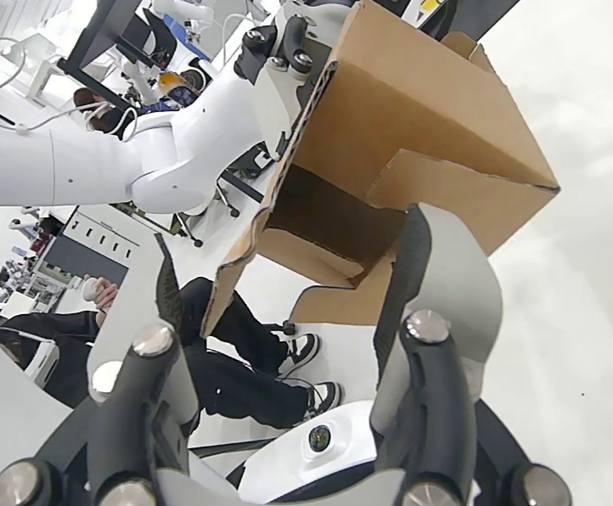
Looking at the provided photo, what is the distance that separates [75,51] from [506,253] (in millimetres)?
870

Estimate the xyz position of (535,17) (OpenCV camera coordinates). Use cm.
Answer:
(28.5, -28.8, 49.0)

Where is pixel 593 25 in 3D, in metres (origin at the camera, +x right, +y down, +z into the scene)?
(0.307, -0.239, 0.417)

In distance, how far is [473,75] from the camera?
0.161 meters

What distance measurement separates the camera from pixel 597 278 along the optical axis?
30.9 centimetres

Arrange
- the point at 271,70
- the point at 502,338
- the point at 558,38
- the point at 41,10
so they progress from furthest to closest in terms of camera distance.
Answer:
the point at 41,10 → the point at 558,38 → the point at 502,338 → the point at 271,70

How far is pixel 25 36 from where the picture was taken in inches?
175.28

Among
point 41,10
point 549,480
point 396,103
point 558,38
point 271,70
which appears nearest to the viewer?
point 549,480

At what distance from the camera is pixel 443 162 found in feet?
0.424

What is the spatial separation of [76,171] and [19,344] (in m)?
0.811

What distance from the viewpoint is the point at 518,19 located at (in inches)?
20.24

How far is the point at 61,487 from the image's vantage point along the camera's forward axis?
0.068 metres

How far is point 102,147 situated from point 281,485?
2.016 feet

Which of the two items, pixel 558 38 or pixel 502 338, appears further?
pixel 558 38

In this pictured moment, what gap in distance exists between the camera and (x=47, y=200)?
449 millimetres

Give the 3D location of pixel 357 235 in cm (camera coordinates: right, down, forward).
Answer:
(1.8, -0.4, 16.6)

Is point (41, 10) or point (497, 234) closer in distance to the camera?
point (497, 234)

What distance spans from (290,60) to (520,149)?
11.1 cm

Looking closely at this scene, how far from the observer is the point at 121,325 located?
0.087 metres

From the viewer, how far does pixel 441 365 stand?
76 mm

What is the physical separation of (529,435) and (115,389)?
0.311m

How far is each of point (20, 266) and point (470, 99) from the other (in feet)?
13.548

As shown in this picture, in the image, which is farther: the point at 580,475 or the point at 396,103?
the point at 580,475
